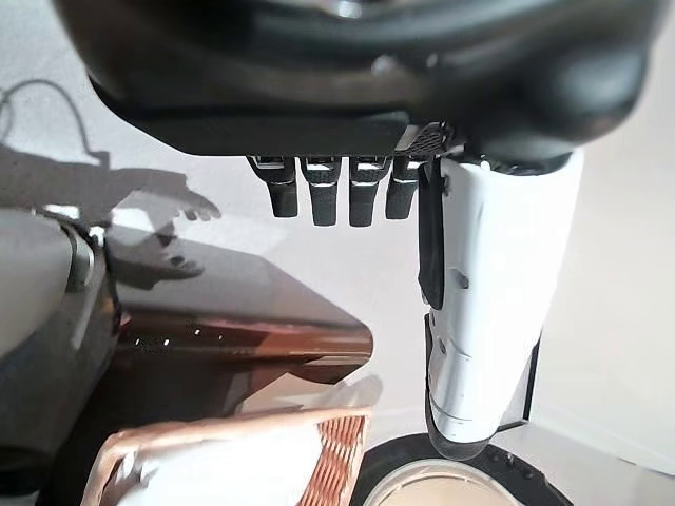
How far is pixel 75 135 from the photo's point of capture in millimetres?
473

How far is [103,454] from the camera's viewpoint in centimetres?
20.9

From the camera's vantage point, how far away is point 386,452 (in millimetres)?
576

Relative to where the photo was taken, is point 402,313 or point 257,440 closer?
point 257,440

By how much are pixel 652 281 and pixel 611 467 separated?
617mm

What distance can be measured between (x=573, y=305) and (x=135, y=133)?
1439mm

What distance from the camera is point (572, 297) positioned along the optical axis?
4.157 feet

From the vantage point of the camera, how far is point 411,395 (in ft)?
3.30

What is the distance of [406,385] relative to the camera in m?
0.99

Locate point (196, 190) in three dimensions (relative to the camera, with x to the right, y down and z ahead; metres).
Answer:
(-0.262, -0.099, 0.582)

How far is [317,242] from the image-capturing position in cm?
75.2

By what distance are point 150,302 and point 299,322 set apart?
0.472 feet

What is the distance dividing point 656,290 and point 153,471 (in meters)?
1.36

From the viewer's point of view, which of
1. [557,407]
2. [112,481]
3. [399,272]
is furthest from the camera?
[557,407]

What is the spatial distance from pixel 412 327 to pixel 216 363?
0.76 m

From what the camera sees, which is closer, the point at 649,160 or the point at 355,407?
the point at 355,407

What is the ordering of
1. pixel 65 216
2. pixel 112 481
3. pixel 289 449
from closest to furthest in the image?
1. pixel 112 481
2. pixel 289 449
3. pixel 65 216

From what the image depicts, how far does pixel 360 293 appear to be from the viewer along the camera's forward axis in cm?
84.3

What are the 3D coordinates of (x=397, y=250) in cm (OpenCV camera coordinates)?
(13.1, 0.8, 90.8)

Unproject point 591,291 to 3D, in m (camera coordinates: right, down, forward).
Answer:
(0.867, 0.157, 1.207)

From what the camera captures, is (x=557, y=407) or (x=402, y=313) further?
(x=557, y=407)

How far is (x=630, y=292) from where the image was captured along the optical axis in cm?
110.4

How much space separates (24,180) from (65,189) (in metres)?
0.04
